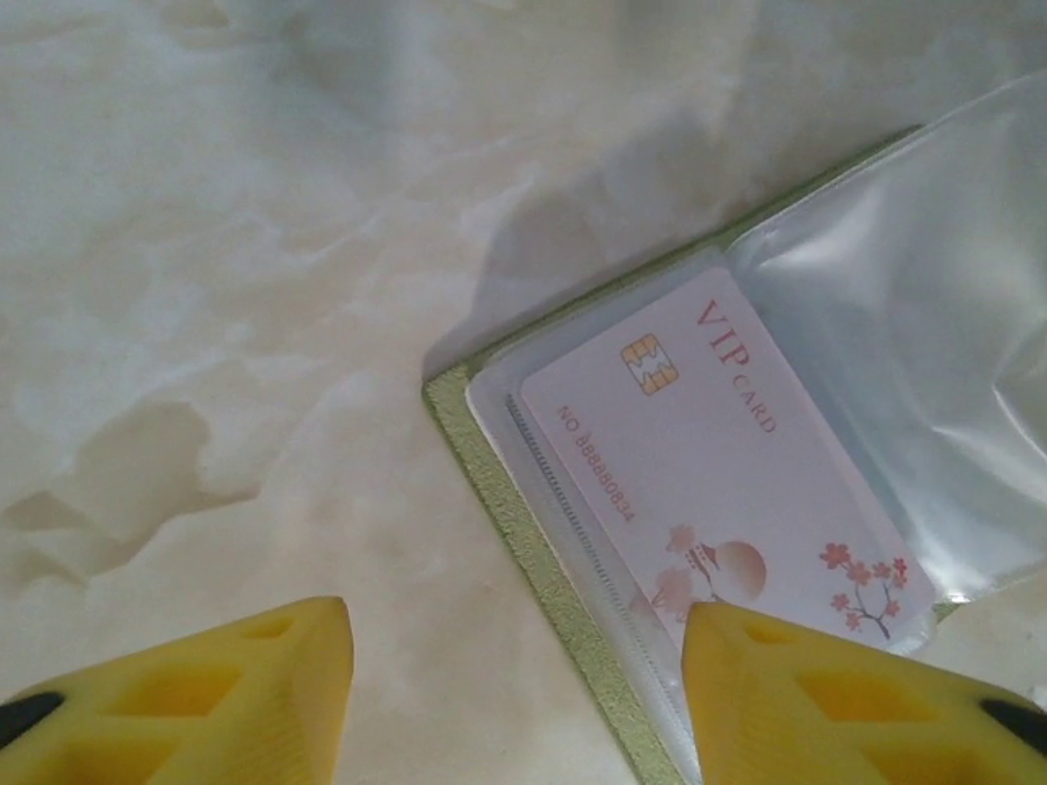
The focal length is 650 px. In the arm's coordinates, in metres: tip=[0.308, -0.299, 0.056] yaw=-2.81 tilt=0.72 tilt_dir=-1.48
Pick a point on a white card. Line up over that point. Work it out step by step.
White card: at (681, 424)
Going straight down, the gripper lands at: (475, 610)
Gap right in the image: about 0.041 m
Gap up in the image: about 0.038 m
Image right, in the arm's axes = (cos(yaw), sin(yaw)) = (cos(-2.81), sin(-2.81)) = (-0.946, -0.326)
Image up, in the arm's axes = (-sin(yaw), cos(yaw)) = (0.326, -0.946)
Move = gap right * image right + gap up * image up = 0.041 * (-0.946, -0.326) + 0.038 * (0.326, -0.946) = (-0.026, -0.049) m
Target = tip + move = (0.308, -0.299) + (-0.026, -0.049) = (0.282, -0.348) m
Length of the move = sqrt((-0.026)^2 + (-0.049)^2) = 0.055 m
Lined up already (within 0.02 m)? 0.055 >= 0.02, so no
